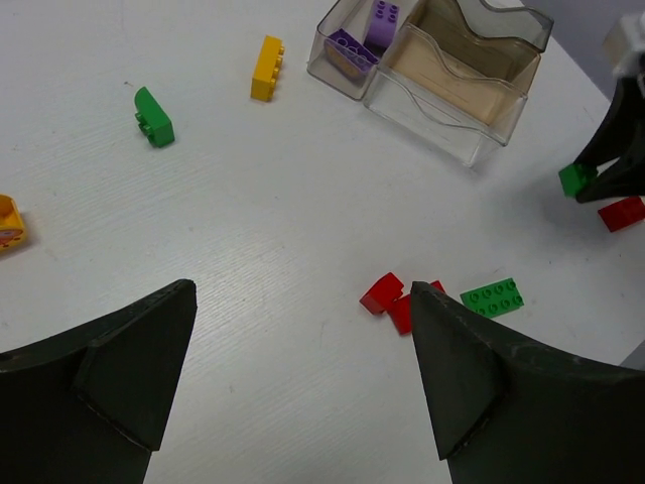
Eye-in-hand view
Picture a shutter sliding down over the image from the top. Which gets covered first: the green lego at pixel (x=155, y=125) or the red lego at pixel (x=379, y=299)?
the green lego
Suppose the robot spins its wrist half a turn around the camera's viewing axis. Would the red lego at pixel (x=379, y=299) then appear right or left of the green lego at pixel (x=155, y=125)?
left
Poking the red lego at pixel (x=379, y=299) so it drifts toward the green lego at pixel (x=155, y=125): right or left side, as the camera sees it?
right
